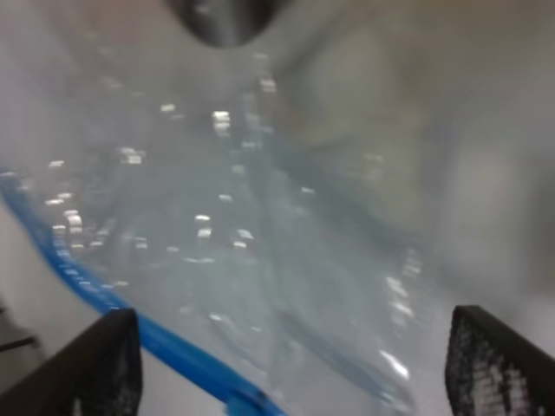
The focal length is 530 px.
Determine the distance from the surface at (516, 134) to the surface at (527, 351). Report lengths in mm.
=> The vector from the surface at (516, 134) to the surface at (527, 351) has a length of 55 millimeters.
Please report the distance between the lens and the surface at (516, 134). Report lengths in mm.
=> The z-distance from the camera to the surface at (516, 134) is 127 millimeters.
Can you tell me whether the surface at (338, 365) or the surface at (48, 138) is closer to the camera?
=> Checking the surface at (338, 365) against the surface at (48, 138), the one with less depth is the surface at (338, 365).
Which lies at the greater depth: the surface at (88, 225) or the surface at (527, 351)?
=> Checking the surface at (88, 225) against the surface at (527, 351), the farther from the camera turns out to be the surface at (88, 225).
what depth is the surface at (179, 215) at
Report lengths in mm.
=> From the lens, the surface at (179, 215) is about 240 millimeters away.
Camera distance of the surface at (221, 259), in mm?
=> In camera coordinates, the surface at (221, 259) has a depth of 221 millimeters.
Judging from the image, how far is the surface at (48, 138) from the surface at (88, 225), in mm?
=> The segment joining the surface at (48, 138) and the surface at (88, 225) has a length of 71 millimeters.
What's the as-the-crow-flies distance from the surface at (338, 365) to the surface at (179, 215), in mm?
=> The Euclidean distance from the surface at (338, 365) to the surface at (179, 215) measures 104 millimeters.
